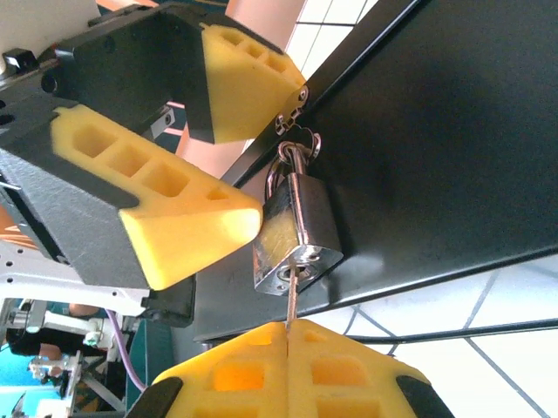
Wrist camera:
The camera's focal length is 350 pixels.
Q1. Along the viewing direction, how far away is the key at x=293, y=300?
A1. around 9.7 centimetres

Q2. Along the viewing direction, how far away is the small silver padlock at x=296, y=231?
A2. around 9.7 centimetres

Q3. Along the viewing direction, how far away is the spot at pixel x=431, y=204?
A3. around 7.7 centimetres

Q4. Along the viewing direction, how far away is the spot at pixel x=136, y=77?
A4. around 14.7 centimetres

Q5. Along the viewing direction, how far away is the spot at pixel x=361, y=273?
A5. around 9.4 centimetres

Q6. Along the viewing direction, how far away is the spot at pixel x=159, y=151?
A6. around 9.7 centimetres

